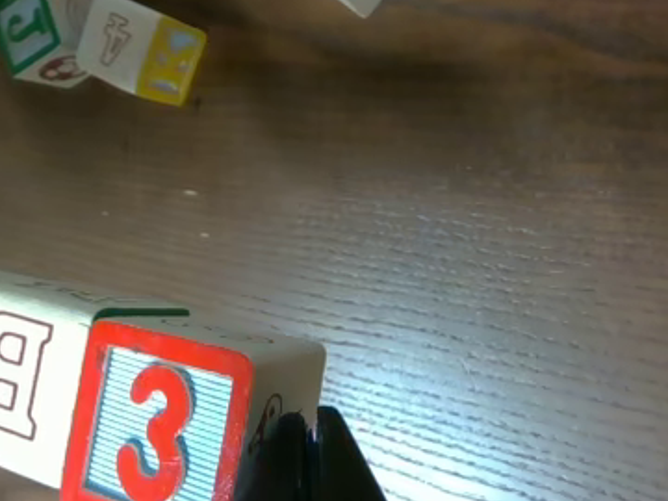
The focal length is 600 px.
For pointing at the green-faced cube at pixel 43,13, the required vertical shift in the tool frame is up.
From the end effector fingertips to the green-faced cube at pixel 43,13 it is 201mm.
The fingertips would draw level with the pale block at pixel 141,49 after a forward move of 143mm.
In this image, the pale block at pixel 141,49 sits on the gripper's left.
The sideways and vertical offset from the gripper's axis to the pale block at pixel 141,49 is 54mm left and 45mm up.
